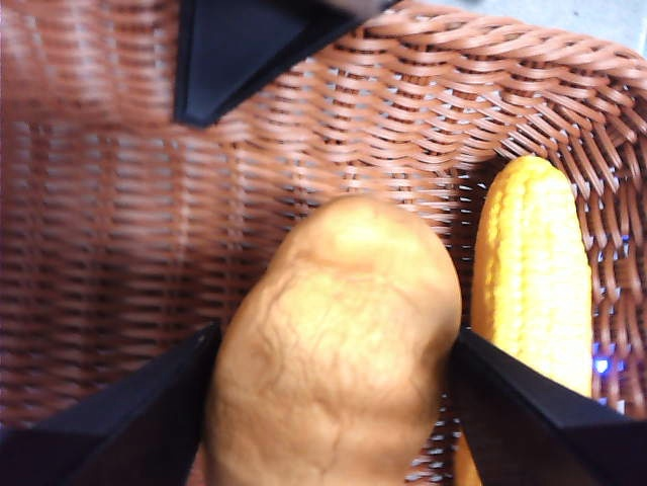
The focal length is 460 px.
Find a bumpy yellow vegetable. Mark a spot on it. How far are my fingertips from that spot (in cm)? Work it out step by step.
Where the fingertips would meet: at (330, 336), depth ≈ 13.3 cm
Bumpy yellow vegetable: at (532, 273), depth ≈ 17.7 cm
Ahead = object depth − fingertip depth = 17.7 − 13.3 = 4.4 cm
Right of the fingertips ≈ 7.7 cm
Down from the fingertips ≈ -1.5 cm
Total distance = √(ahead² + right² + down²) = √(4.4² + 7.7² + (-1.5)²) = 9.0 cm
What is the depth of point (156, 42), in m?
0.170
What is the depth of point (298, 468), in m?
0.097
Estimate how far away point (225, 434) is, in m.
0.104
